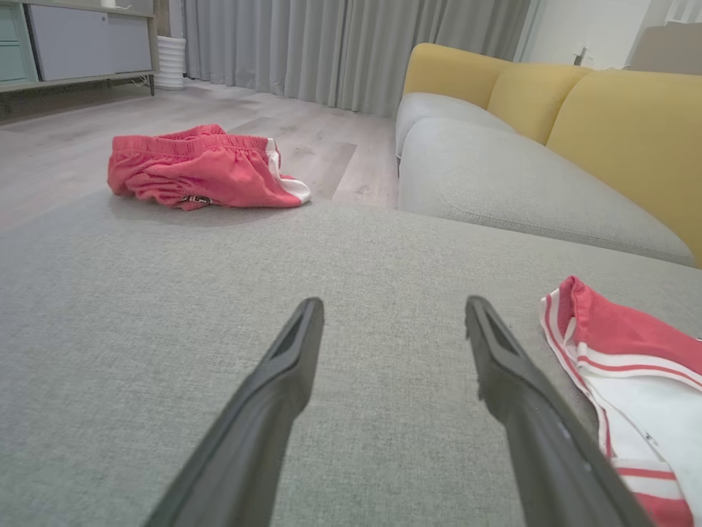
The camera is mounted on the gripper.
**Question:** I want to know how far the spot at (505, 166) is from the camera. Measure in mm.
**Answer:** About 819 millimeters

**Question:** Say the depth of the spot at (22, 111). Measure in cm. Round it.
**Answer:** About 191 centimeters

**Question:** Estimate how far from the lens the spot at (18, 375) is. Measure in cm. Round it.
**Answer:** About 20 centimeters

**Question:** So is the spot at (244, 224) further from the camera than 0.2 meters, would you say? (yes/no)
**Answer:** Yes

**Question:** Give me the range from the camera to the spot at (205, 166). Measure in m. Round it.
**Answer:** About 0.35 meters

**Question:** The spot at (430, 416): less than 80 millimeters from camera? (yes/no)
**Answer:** No

